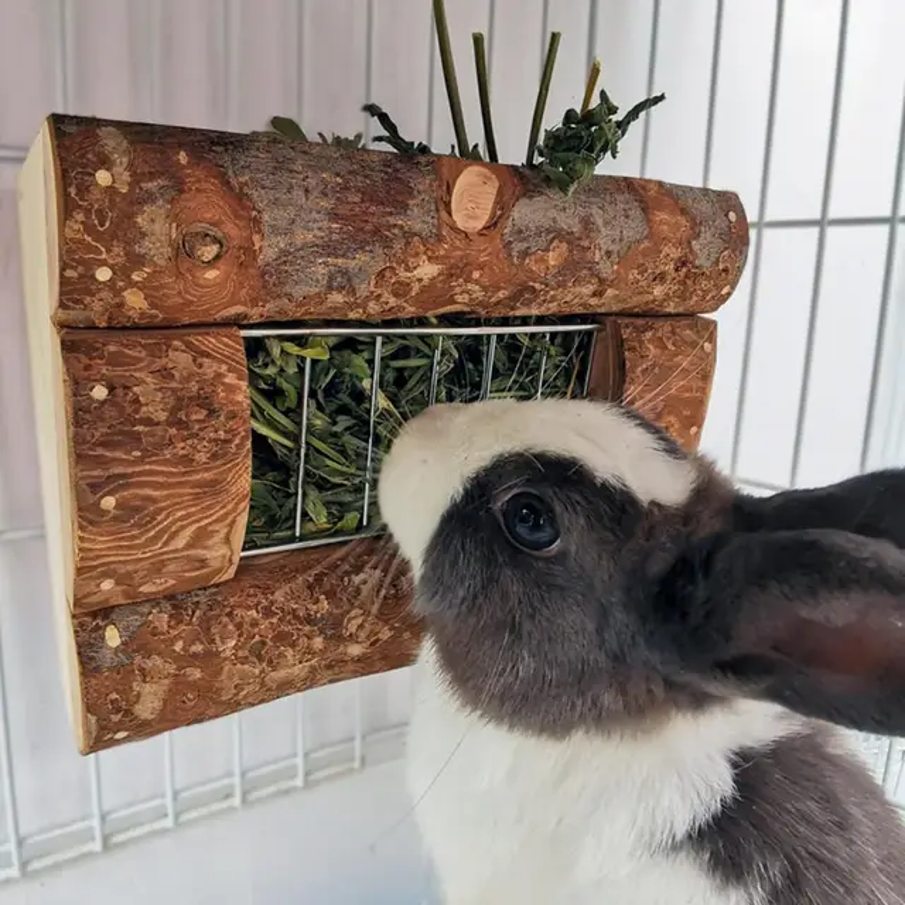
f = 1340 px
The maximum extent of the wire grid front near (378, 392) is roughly 13.5 cm.
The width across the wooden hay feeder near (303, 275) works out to 24.5 cm.
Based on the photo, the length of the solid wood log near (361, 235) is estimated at 22.2 cm.
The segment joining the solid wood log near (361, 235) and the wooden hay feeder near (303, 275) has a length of 2.4 cm.
